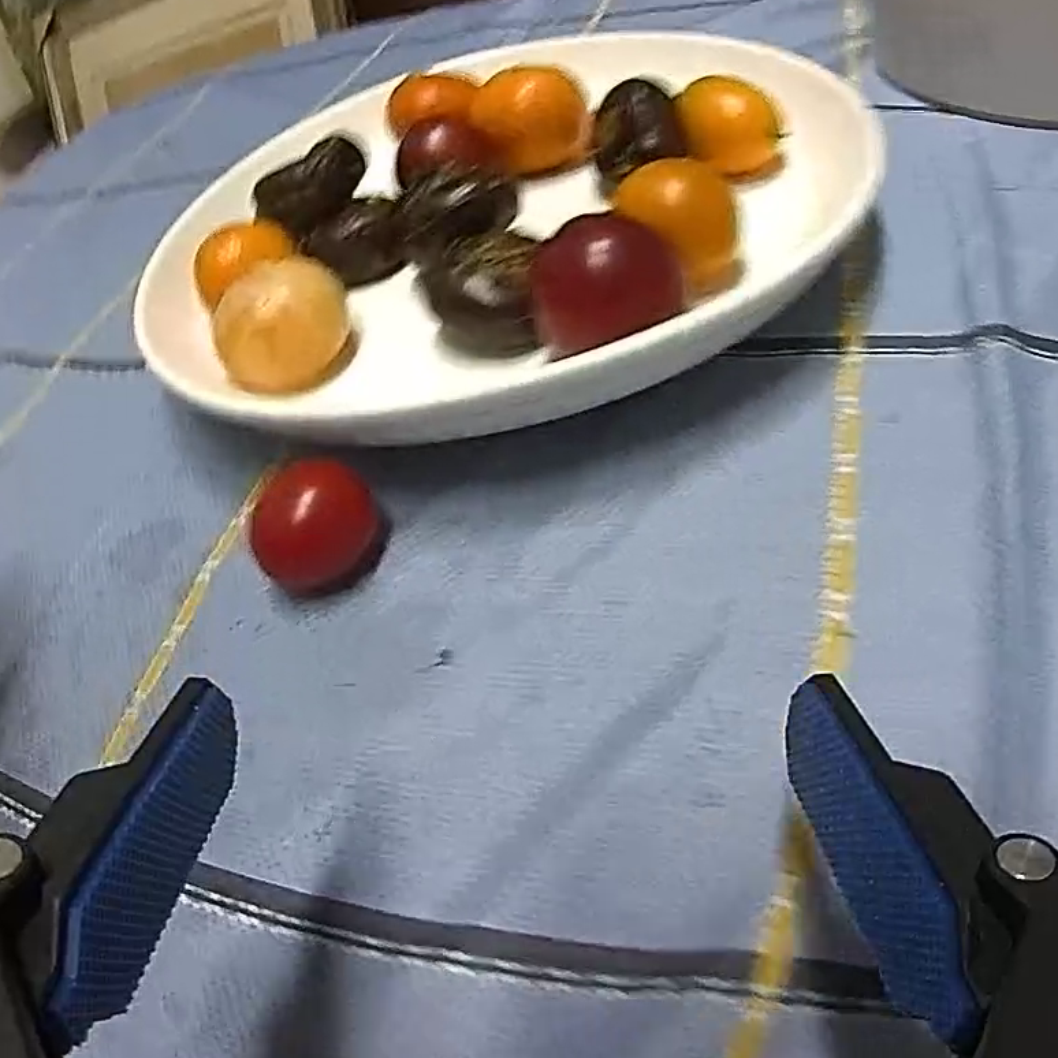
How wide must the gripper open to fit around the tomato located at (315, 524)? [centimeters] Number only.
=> 3.2
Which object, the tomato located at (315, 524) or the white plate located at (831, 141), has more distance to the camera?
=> white plate
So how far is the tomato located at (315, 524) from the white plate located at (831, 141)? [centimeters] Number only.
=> 20.3
